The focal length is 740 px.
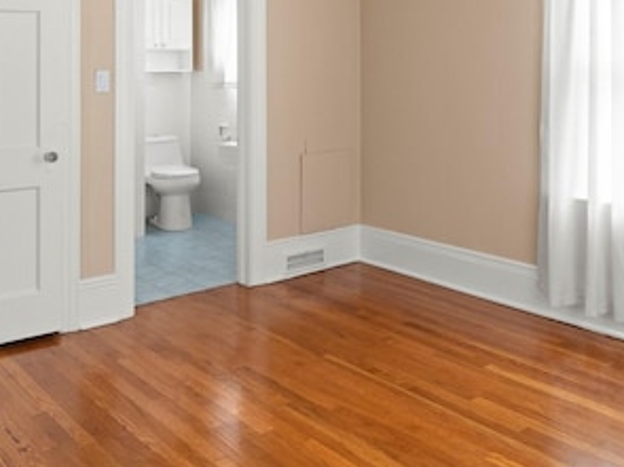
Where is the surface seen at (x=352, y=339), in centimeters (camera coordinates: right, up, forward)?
(23, -55, 409)

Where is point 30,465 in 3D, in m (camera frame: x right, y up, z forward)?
(-1.01, -0.83, 2.89)

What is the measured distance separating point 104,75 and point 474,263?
8.35ft

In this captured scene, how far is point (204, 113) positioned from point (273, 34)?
2.34 meters

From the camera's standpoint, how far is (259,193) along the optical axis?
16.5 feet

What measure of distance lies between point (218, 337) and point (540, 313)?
6.10 ft

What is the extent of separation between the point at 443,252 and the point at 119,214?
210 cm

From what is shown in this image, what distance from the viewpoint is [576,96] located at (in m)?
3.97

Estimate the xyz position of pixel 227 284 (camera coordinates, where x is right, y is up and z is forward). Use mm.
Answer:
(-563, -324, 5157)

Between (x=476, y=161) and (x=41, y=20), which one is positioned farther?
(x=476, y=161)

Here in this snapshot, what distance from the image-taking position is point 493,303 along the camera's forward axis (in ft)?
15.2

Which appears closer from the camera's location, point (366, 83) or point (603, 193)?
point (603, 193)

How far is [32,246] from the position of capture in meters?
4.13

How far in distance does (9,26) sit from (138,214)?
8.21 ft

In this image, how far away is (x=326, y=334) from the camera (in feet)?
13.6

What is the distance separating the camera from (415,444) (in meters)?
2.96

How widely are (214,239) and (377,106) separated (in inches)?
75.2

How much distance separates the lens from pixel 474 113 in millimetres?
4665

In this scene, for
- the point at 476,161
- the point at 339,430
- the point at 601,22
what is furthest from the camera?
the point at 476,161

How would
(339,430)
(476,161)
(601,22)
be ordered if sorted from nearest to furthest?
1. (339,430)
2. (601,22)
3. (476,161)

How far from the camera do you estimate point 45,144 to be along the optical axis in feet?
13.4

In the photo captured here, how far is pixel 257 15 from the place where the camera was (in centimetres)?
485

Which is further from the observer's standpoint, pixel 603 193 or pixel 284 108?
pixel 284 108
